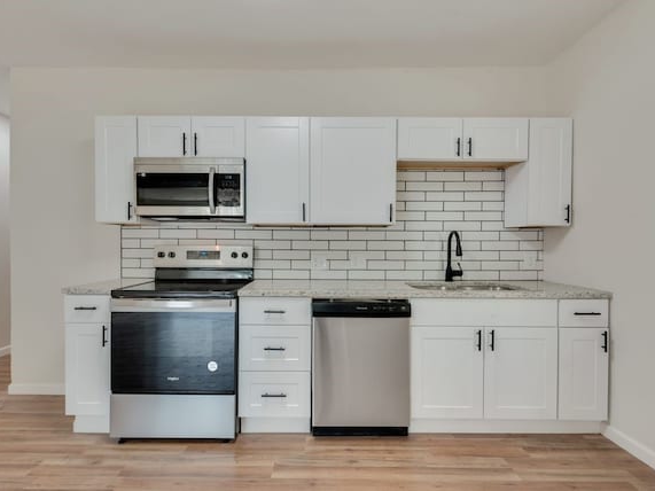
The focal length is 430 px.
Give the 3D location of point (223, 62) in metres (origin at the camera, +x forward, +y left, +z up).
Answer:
(3.26, 0.80, 1.40)

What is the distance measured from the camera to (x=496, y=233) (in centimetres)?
334

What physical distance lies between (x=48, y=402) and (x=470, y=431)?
3115mm

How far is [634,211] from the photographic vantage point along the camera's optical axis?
2.41 metres

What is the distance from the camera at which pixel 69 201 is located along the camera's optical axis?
3400 millimetres

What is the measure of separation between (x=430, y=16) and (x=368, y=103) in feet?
2.84

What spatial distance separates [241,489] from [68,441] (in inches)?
50.8

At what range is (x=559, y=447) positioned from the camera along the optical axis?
2.58 m

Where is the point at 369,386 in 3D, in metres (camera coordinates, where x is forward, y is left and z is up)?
(2.63, -0.26, -0.87)

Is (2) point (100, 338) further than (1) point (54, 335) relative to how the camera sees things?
No

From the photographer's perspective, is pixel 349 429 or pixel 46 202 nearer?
pixel 349 429

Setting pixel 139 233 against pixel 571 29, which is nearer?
pixel 571 29

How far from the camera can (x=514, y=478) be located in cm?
224

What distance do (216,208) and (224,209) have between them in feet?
0.19

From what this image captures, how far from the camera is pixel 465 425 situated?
9.03 ft

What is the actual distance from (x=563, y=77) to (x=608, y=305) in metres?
1.66

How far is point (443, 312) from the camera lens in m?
2.69

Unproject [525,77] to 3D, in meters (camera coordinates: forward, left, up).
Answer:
(3.34, -1.56, 1.32)

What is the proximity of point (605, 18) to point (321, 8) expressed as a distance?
5.78ft

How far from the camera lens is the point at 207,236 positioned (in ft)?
11.0

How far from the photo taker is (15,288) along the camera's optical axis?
11.2 feet
